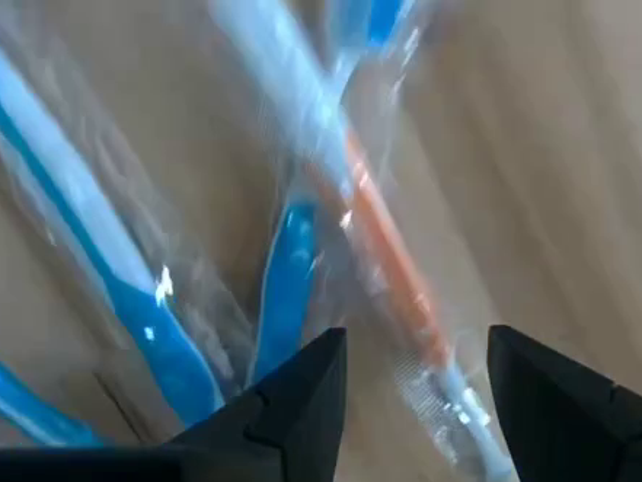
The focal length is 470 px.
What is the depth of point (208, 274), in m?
0.113
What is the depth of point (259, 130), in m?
0.111
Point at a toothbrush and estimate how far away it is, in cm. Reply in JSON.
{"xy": [3, 104], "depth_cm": 10.2}
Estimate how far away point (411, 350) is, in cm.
12.2
